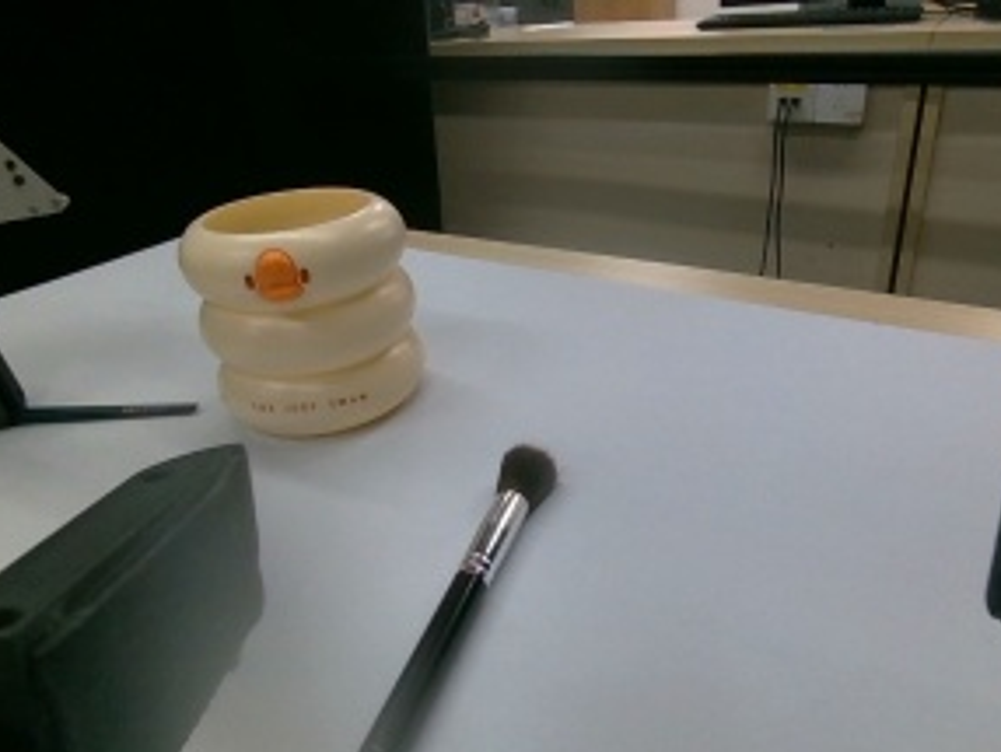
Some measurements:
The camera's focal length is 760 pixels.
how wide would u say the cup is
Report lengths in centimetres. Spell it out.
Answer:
Ten centimetres.
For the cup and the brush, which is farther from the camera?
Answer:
The cup.
